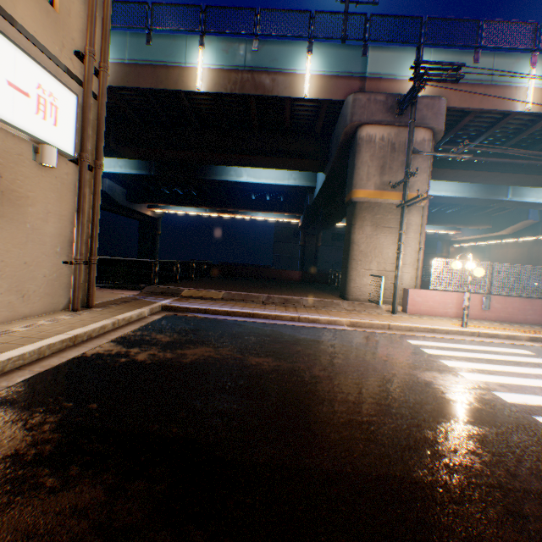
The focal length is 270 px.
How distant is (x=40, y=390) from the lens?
11.2 ft

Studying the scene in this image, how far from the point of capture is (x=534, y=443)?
3123 mm

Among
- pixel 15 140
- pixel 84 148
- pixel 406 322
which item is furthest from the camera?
pixel 406 322

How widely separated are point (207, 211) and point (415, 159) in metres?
30.9

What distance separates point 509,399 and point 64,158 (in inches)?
399

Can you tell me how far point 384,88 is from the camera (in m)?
12.5

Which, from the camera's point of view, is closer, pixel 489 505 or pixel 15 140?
pixel 489 505

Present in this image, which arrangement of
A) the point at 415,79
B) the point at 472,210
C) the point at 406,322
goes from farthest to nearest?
the point at 472,210, the point at 415,79, the point at 406,322

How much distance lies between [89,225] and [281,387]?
6.94m

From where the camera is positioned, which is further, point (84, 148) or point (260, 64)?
point (260, 64)

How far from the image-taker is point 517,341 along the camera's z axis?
325 inches

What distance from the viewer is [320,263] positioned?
53.7m

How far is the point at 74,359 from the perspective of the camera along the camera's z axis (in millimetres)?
4430

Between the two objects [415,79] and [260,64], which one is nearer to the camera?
[415,79]

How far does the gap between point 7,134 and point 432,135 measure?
14441mm

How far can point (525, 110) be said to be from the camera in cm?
1226

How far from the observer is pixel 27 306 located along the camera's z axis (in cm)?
584

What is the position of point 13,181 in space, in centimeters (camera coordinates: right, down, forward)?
(-506, -176, 534)

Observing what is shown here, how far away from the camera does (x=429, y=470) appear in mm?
2557

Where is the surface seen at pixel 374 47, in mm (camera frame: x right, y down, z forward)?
(4743, -10203, 12391)

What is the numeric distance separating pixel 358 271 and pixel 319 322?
452cm

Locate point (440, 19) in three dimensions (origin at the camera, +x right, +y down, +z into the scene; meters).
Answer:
(7.62, -11.30, 12.16)

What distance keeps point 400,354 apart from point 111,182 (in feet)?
111
